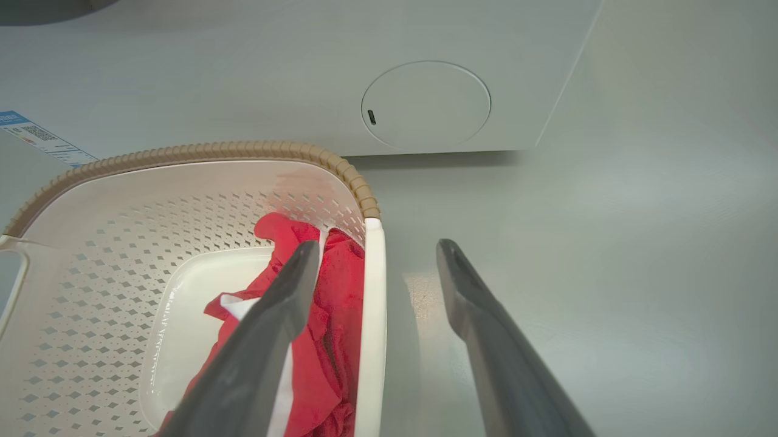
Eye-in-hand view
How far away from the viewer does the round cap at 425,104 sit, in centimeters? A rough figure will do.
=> 25 centimeters
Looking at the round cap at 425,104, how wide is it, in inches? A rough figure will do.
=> 4 inches
